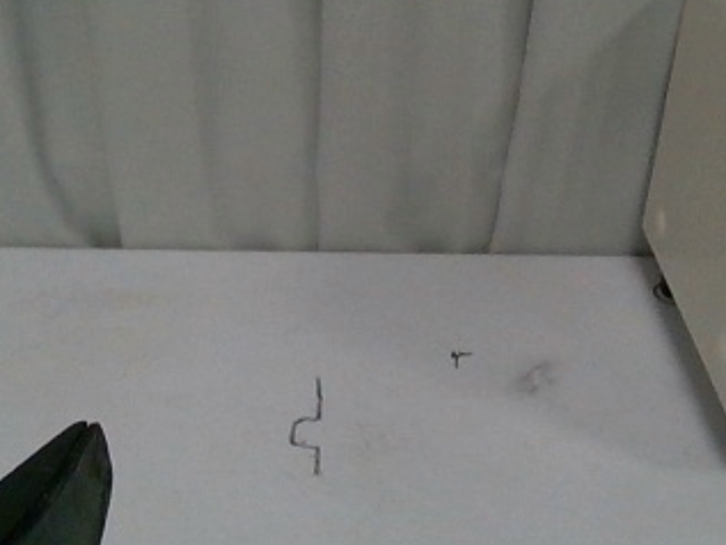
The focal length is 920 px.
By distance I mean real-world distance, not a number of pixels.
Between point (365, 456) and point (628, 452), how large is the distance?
134 millimetres

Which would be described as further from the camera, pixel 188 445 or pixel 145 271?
pixel 145 271

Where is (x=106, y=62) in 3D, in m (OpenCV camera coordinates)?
(-0.148, -0.121, 0.525)

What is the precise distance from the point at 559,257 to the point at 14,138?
358mm

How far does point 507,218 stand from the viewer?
587mm

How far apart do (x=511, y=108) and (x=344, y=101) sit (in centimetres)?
10.0

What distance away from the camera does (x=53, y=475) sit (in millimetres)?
88

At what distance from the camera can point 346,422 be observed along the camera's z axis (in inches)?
19.05

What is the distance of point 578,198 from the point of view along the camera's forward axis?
0.578 metres

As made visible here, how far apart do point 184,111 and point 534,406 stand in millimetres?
265

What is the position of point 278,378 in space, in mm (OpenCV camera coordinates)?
(-47, 59, 511)

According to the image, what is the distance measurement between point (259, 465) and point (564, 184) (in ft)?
0.851

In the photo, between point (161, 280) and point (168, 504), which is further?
point (161, 280)

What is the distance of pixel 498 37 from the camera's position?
514mm

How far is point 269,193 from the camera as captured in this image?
583 mm

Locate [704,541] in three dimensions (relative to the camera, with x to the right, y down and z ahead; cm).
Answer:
(15.5, 12.2, 41.7)

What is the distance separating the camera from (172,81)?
53.1 centimetres

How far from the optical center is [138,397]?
0.497 m

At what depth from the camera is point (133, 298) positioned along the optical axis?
0.571 meters

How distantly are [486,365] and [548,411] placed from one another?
4.8 centimetres

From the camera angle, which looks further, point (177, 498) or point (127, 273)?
point (127, 273)
